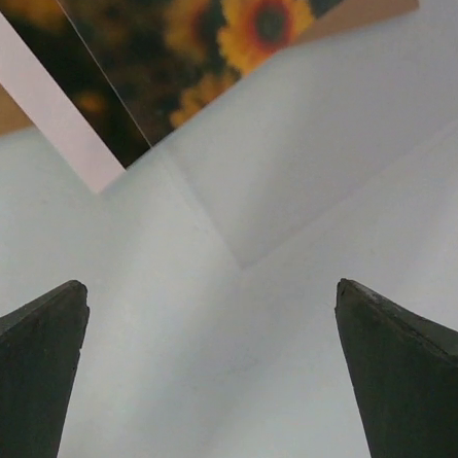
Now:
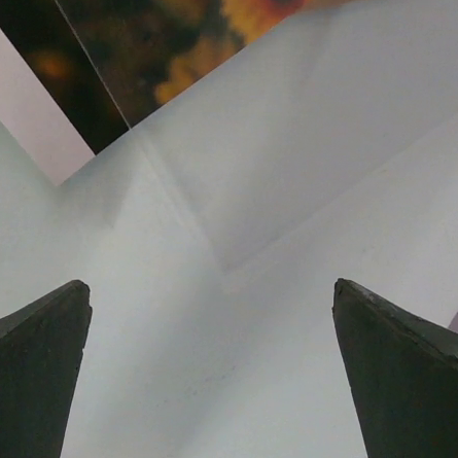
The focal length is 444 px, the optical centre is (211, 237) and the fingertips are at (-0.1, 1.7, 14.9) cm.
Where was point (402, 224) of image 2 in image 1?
[411, 225]
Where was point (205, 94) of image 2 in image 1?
[211, 118]
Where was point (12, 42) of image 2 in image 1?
[59, 84]
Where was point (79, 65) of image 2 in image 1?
[111, 102]
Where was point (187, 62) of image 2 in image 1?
[195, 94]
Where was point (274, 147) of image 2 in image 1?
[276, 159]
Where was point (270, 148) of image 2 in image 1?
[272, 160]
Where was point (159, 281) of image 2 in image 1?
[183, 275]
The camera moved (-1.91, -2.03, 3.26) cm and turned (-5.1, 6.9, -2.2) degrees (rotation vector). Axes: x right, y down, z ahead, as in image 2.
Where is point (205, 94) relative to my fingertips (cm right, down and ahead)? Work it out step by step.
Match in image 1: (211, 118)
Lens distortion: small
Without the rotation = (211, 118) rotated by (5.1, -6.9, 2.2) degrees = (162, 73)
Parallax in x = 162 − 205 = -43 px
Pixels from centre = 162 − 211 = -49 px
Depth = (focal length × move right − pixels from centre × move ahead) / parallax = (444 × (-1.91) − (-49) × 3.26) / (-43) = (-848.04 − (-159.74)) / (-43) = -688.3 / (-43) = 16.0 cm
Right of the camera = (x − centre x) × depth / focal length = (205 − 211) × 16.0 / 444 = -0.2 cm
Down from the camera = (y − centre y) × depth / focal length = (94 − 237) × 16.0 / 444 = -5.2 cm
Offset = (right, down, depth) − fingertips = (-0.2, -5.2, 16.0) − (-0.1, 1.7, 14.9) = (-0.1, -6.9, 1.1) cm
Between the fingers? no
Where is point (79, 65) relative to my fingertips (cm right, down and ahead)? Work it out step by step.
Match in image 1: (111, 102)
Lens distortion: small
Without the rotation = (111, 102) rotated by (5.1, -6.9, 2.2) degrees = (55, 47)
Parallax in x = 55 − 79 = -24 px
Pixels from centre = 55 − 211 = -156 px
Depth = (focal length × move right − pixels from centre × move ahead) / parallax = (444 × (-1.91) − (-156) × 3.26) / (-24) = (-848.04 − (-508.56)) / (-24) = -339.48 / (-24) = 14.1 cm
Right of the camera = (x − centre x) × depth / focal length = (79 − 211) × 14.1 / 444 = -4.2 cm
Down from the camera = (y − centre y) × depth / focal length = (65 − 237) × 14.1 / 444 = -5.5 cm
Offset = (right, down, depth) − fingertips = (-4.2, -5.5, 14.1) − (-0.1, 1.7, 14.9) = (-4.1, -7.2, -0.8) cm
Between the fingers? no
